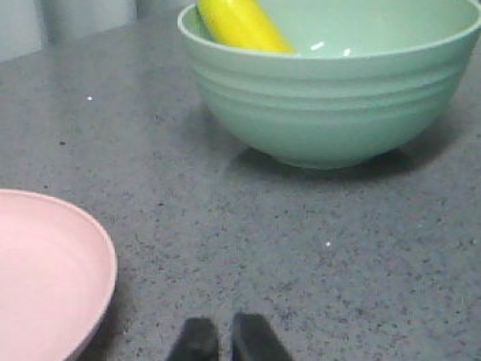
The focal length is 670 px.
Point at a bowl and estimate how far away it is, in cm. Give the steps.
Pixel: (353, 122)
Endpoints: (194, 73), (462, 73)
Span in the image = 462 - 194 = 268 px
True span ≈ 15.9 cm
Depth = focal length × true span / span in the image = 670 × 15.9 / 268 = 39.8 cm
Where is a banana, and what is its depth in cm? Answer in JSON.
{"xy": [235, 19], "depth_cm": 45.8}
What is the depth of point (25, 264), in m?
0.366
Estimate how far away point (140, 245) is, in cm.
38.5
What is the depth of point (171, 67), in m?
0.662
